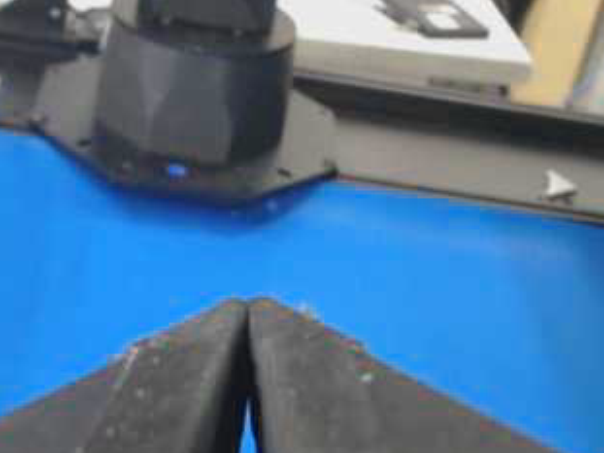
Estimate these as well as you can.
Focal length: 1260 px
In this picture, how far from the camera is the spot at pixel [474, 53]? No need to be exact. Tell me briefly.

Estimated at 110 cm.

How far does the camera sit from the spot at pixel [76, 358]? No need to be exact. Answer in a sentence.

It's about 62 cm away.

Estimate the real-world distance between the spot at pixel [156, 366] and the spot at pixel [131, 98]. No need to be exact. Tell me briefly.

approx 62 cm

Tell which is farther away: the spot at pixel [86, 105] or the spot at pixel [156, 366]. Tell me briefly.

The spot at pixel [86, 105], I'd say.

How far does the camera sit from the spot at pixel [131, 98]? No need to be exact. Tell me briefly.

Somewhere near 73 cm.

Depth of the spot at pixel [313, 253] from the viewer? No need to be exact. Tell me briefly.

Roughly 75 cm from the viewpoint.

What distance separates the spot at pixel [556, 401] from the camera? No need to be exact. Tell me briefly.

Around 67 cm.

